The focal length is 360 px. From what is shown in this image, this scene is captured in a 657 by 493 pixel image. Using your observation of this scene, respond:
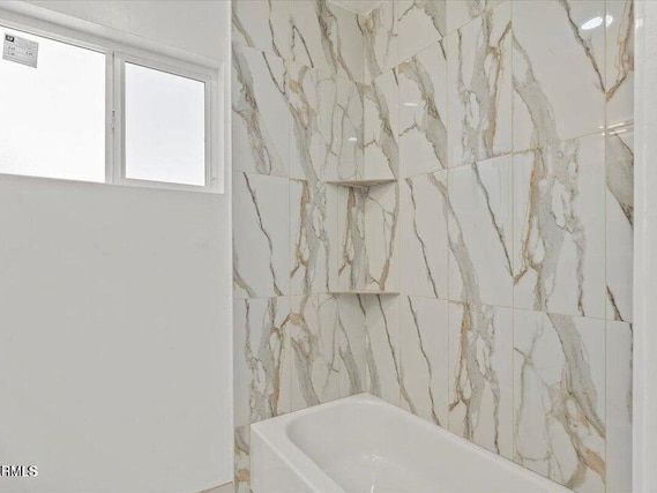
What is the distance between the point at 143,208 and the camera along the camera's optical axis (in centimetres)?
147

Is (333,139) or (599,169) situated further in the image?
(333,139)

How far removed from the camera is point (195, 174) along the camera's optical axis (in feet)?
5.58

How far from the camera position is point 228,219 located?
167cm

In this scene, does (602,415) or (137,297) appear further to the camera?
(137,297)

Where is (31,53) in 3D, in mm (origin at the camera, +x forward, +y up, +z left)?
(1351, 723, 1114)

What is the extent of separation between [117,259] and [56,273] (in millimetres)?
197

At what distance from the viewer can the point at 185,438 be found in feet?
5.02

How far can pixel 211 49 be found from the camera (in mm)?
1651

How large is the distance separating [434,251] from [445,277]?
5.3 inches

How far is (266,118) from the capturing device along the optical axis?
178cm

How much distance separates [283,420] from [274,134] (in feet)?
4.55

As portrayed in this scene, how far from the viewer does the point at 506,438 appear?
142 centimetres

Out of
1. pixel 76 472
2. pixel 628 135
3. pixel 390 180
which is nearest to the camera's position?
pixel 628 135

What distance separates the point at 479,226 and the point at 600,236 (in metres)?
0.43

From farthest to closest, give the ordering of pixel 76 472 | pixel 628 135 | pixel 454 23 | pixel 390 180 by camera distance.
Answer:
pixel 390 180, pixel 454 23, pixel 76 472, pixel 628 135

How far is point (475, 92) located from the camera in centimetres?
153

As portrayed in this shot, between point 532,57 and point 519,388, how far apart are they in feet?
4.02

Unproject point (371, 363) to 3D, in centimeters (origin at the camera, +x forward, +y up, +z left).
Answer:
(208, -67, -24)

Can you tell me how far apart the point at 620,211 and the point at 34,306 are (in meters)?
1.94

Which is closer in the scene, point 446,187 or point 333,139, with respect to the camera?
point 446,187

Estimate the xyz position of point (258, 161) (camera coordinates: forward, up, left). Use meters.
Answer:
(1.75, 0.41, 0.34)

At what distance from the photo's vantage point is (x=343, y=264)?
80.1 inches
